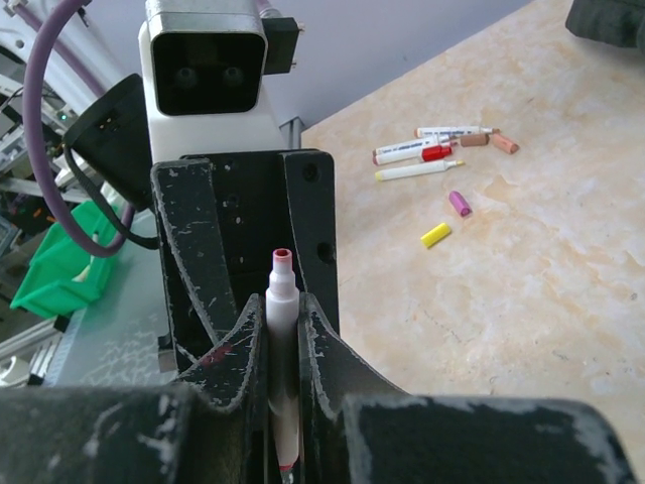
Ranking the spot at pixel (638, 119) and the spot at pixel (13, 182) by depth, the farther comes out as the spot at pixel (13, 182).
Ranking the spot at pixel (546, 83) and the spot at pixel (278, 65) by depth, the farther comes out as the spot at pixel (546, 83).
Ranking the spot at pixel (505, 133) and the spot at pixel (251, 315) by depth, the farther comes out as the spot at pixel (505, 133).
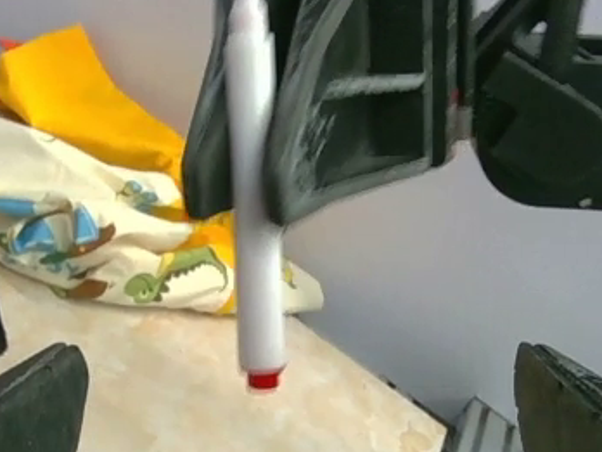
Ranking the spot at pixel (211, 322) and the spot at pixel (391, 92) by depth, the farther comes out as the spot at pixel (211, 322).
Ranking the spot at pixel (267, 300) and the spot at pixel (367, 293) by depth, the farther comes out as the spot at pixel (367, 293).
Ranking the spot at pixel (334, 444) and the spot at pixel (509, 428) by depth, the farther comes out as the spot at pixel (509, 428).
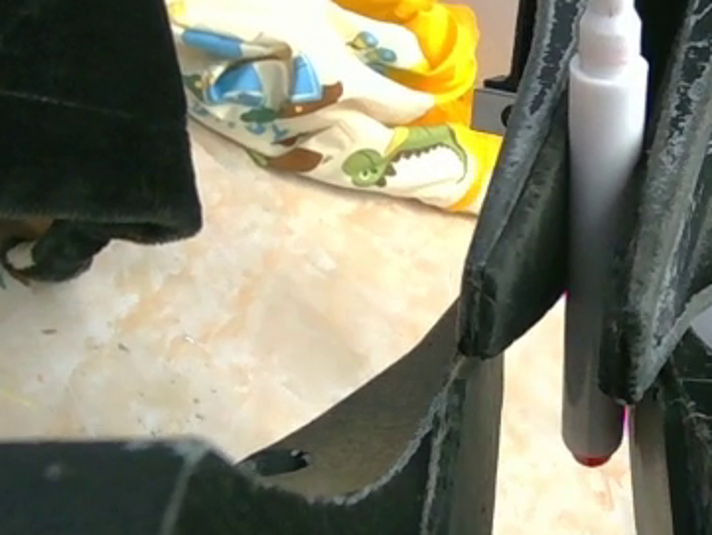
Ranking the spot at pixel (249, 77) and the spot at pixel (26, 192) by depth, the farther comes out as the spot at pixel (249, 77).
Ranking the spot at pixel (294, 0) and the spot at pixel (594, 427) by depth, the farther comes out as the spot at pixel (294, 0).
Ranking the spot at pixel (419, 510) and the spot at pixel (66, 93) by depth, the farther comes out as the spot at pixel (66, 93).
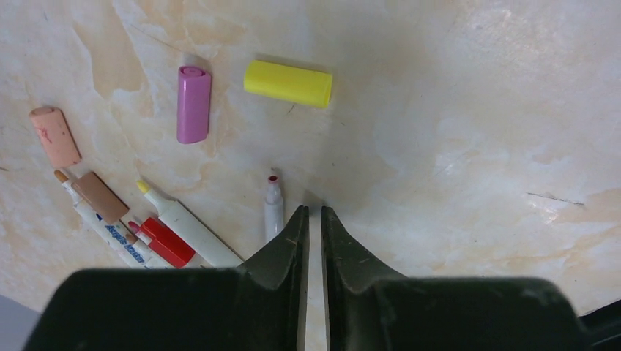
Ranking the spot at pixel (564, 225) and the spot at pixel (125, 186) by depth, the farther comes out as the spot at pixel (125, 186).
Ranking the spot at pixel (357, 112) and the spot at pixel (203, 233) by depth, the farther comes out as the spot at pixel (203, 233).
